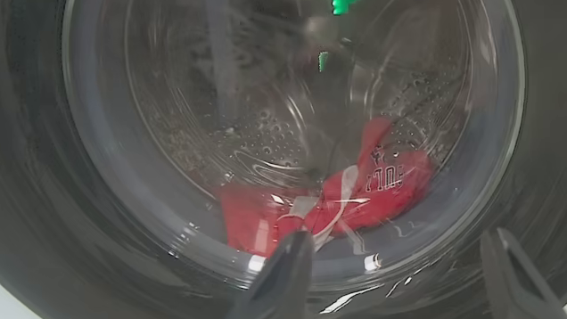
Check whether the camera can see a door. Yep
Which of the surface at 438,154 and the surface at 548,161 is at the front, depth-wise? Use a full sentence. Between the surface at 438,154 and the surface at 548,161, the one closer to the camera is the surface at 548,161.
